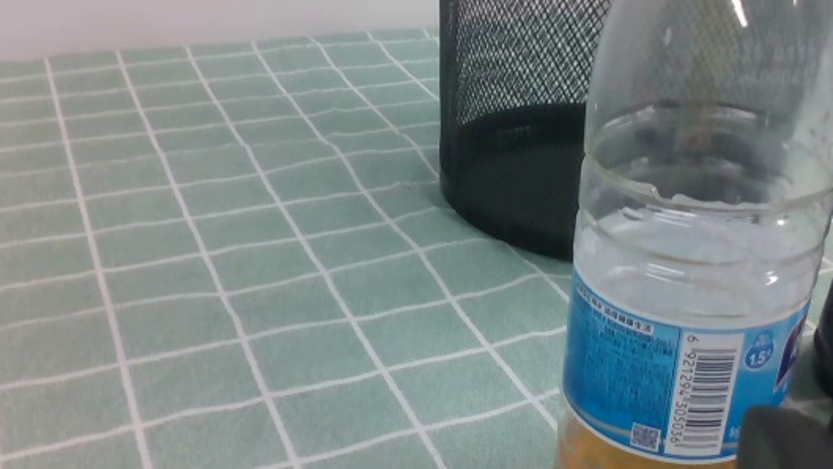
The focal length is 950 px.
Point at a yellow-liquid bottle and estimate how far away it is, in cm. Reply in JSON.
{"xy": [707, 277], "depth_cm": 22.7}
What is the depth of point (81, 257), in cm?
44.8
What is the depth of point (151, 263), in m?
0.44
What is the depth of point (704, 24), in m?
0.21
